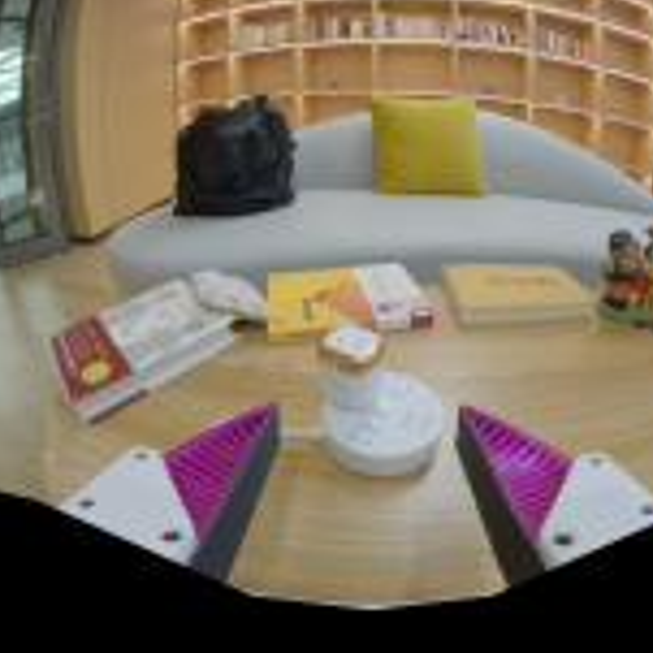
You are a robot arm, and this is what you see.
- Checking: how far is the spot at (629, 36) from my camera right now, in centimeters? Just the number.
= 146
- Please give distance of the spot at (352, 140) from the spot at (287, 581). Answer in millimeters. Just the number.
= 1359
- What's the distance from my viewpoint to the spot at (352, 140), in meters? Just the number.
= 1.26
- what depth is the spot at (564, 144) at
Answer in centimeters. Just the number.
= 115
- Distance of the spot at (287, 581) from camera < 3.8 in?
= no
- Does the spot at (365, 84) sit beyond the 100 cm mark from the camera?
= yes
